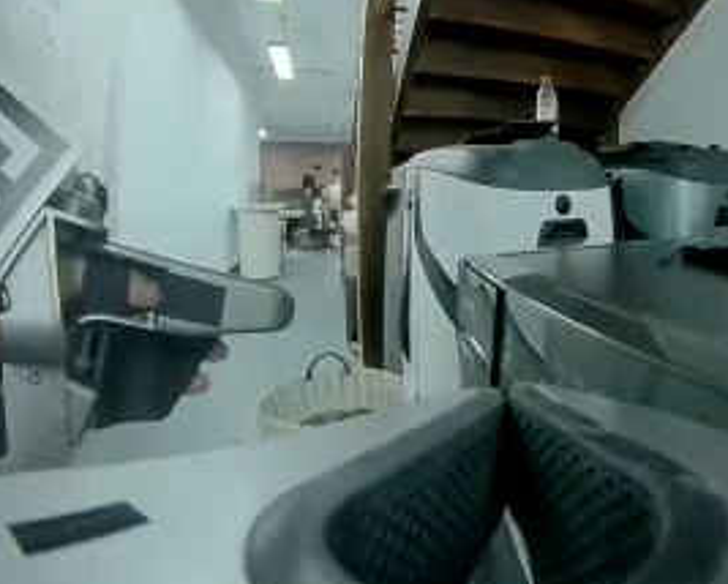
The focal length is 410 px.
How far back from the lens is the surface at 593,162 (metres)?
Approximately 0.940 metres

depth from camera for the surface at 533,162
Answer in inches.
Approximately 34.8 inches

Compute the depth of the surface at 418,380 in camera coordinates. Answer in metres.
Approximately 1.165 metres

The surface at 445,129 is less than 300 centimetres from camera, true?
Yes

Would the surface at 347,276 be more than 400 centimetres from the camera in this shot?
No

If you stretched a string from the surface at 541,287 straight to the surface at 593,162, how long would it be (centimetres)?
Approximately 72.1 centimetres

